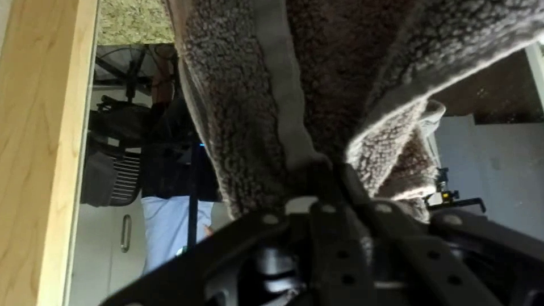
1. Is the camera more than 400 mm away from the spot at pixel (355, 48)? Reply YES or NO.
NO
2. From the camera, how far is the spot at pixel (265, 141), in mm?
161 mm
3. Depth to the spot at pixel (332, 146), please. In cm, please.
15.7 cm
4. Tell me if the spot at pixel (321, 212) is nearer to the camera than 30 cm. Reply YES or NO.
YES
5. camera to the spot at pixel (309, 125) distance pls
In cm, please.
16.0 cm
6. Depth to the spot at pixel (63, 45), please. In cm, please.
34.3 cm
